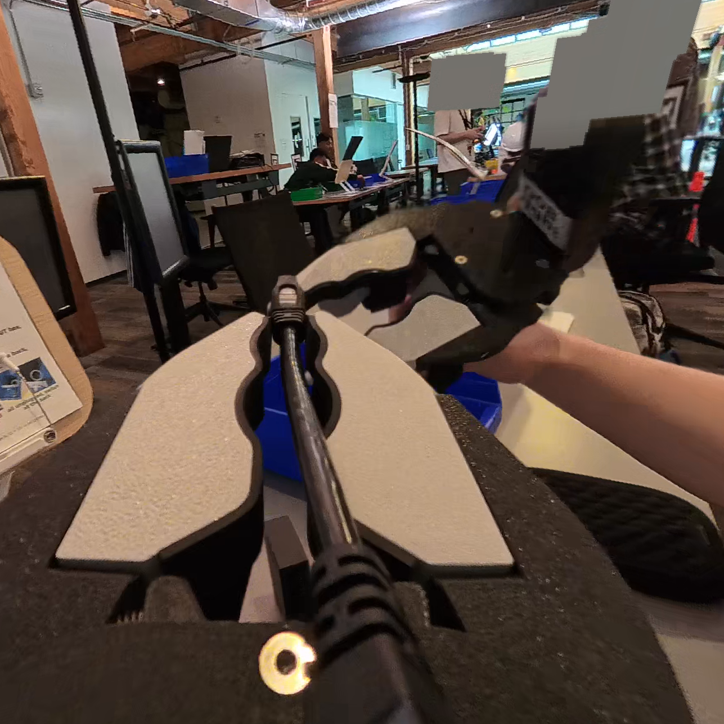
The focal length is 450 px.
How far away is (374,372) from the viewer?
4.09 inches

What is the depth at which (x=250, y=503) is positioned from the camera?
0.07 metres

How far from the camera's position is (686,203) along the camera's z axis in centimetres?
198.0

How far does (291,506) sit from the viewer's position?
516 millimetres

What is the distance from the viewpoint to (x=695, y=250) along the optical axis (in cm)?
213.9

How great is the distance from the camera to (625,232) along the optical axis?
2.09 m

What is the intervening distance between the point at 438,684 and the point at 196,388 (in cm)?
6.5

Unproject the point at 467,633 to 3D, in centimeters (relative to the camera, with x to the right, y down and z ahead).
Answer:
(1.2, 3.3, 6.0)

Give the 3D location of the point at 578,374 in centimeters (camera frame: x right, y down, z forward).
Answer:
(14.3, 0.8, 33.8)

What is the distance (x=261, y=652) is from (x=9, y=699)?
26 mm

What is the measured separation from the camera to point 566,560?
7.1 centimetres

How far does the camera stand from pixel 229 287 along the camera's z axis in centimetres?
437.2

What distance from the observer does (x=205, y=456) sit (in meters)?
0.08

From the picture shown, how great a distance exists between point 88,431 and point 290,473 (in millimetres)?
493

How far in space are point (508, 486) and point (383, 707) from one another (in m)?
0.04

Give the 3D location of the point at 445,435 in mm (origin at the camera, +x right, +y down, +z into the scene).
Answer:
(15, 14, 89)

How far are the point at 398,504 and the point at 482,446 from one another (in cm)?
2.2
